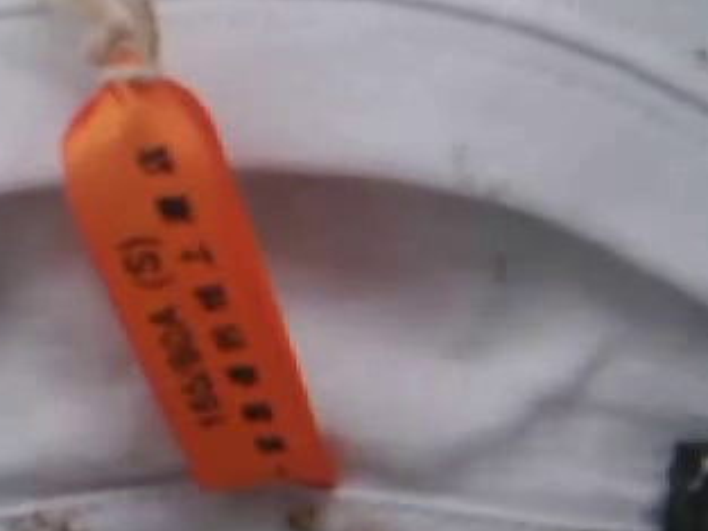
Question: What's the depth of the spot at pixel (301, 35) in this frame?
Answer: Maybe 0.110 metres.

Question: Are the camera and the ribbed round collar located at (514, 86) separated by more than 0.2 metres? True or false?
Answer: false

Question: If I'm looking through this camera, how far away is the spot at pixel (333, 331)?
Answer: Close to 0.121 metres.

Question: Say the depth of the small orange neck tag located at (184, 288).
Answer: 0.100 metres, roughly.

Question: Of the two, the spot at pixel (179, 98) and the spot at pixel (663, 398), which one is farther back?
Answer: Probably the spot at pixel (663, 398).

Question: How far from the camera would you say the spot at pixel (268, 240) is?
Answer: The camera is 0.116 metres from the spot at pixel (268, 240).

Question: What distance separates the spot at pixel (46, 206) from the camera?
Answer: I'd say 0.110 metres.

Question: Depth reading at the spot at pixel (568, 46)?
Answer: Its depth is about 0.116 metres.

